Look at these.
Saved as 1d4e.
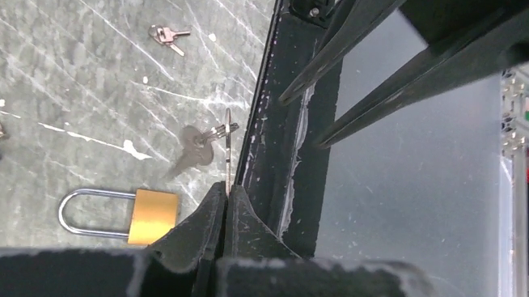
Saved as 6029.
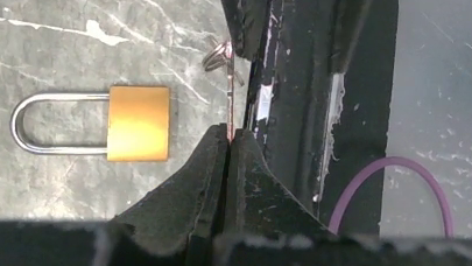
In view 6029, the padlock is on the left.
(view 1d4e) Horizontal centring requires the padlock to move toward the right.
